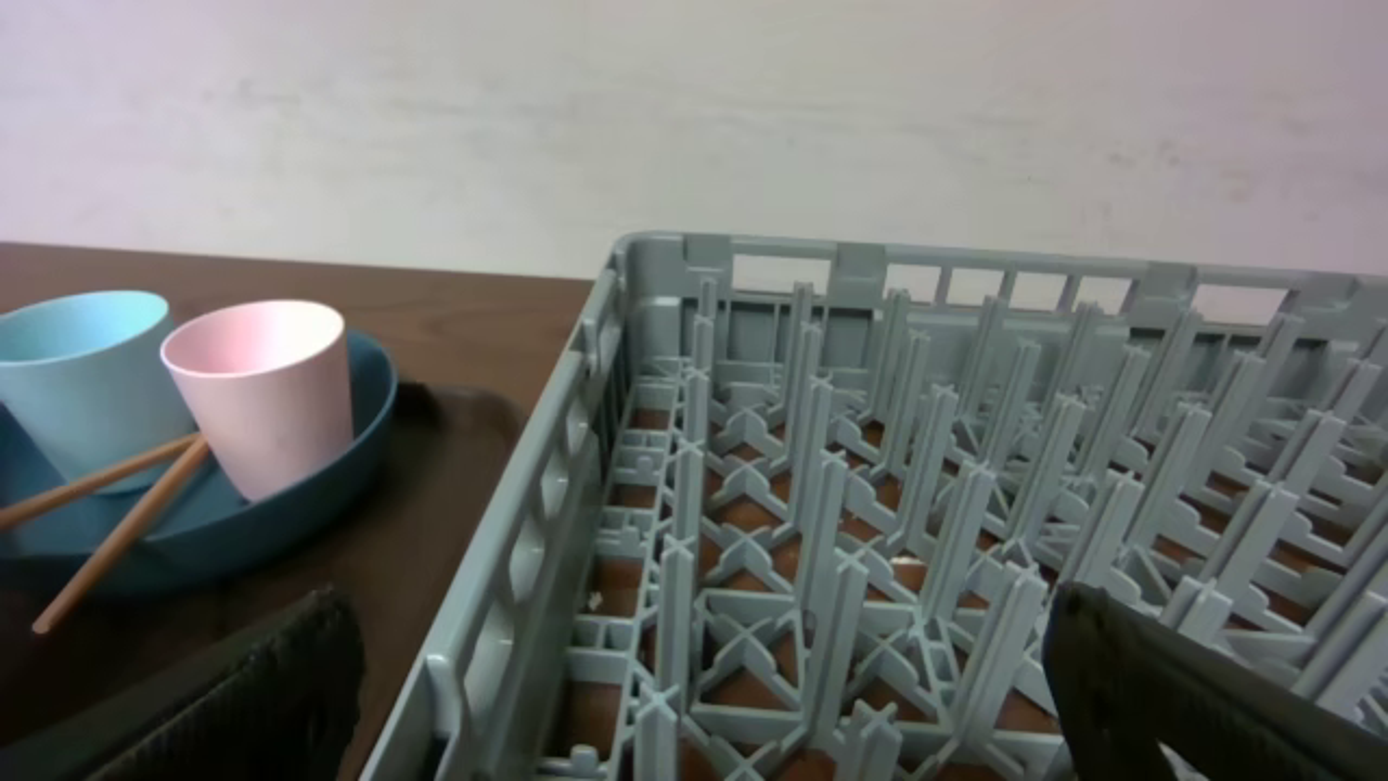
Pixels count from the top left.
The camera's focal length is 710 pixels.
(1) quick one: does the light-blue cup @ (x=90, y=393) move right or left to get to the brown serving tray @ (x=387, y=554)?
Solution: right
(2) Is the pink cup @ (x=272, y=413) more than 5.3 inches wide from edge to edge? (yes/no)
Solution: no
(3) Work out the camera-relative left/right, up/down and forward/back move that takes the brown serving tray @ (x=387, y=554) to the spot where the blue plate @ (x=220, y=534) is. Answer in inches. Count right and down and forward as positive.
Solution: -1.9, -0.7, -1.8
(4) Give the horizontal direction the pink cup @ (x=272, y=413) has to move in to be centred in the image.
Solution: right
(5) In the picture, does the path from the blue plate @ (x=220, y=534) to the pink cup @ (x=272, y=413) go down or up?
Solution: up
